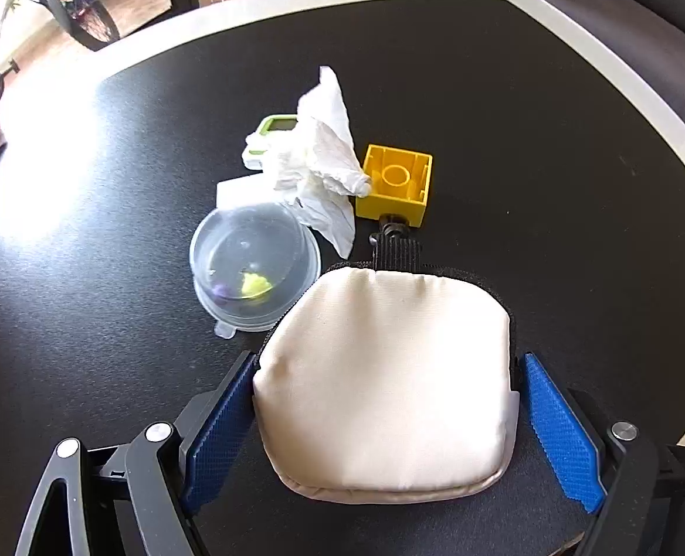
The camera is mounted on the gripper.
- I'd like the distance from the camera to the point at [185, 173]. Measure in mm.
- Approx. 196 millimeters.
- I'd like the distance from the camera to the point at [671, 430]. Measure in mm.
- Approx. 119 millimeters.
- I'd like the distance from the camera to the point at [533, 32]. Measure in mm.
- Approx. 275 millimeters.
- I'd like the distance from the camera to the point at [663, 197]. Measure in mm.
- Approx. 182 millimeters.
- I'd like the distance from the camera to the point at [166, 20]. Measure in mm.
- Approx. 300 millimeters.
